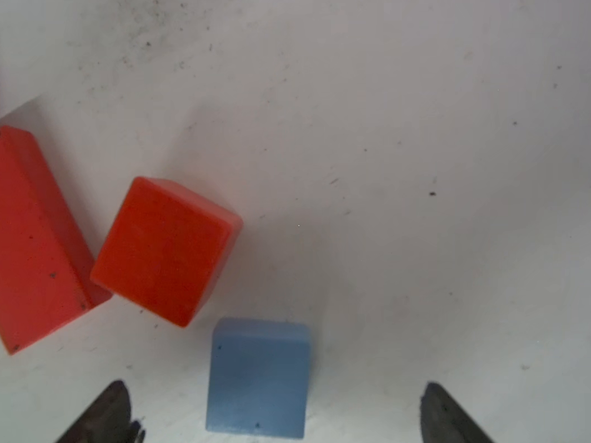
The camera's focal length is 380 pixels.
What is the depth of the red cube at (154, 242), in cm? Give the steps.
Real size ~ 3.2 cm
Edges: (113, 222), (219, 275)
Size in the image = sqrt((219 - 113)**2 + (275 - 222)**2) = 119 px
Distance = focal length * real size / size in the image = 380 * 3.2 / 119 = 10.2 cm
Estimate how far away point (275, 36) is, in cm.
12.8
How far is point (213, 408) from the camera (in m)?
0.114
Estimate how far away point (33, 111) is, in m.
0.128
